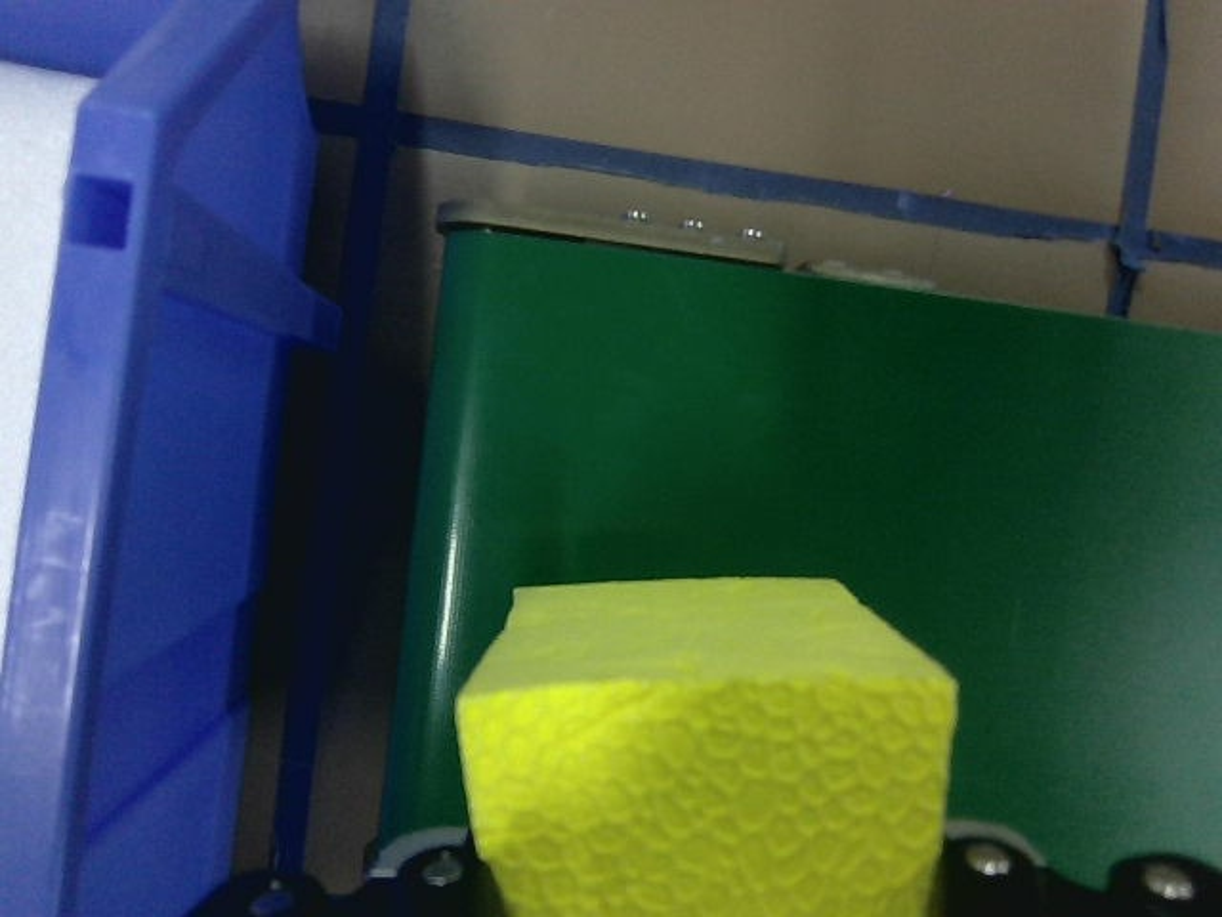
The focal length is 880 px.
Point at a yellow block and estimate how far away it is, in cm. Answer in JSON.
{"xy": [690, 746], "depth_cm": 11.8}
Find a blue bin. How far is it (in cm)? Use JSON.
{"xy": [180, 306], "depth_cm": 15.1}
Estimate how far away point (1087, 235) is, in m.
0.283
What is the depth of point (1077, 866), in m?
0.211
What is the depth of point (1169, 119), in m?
0.285
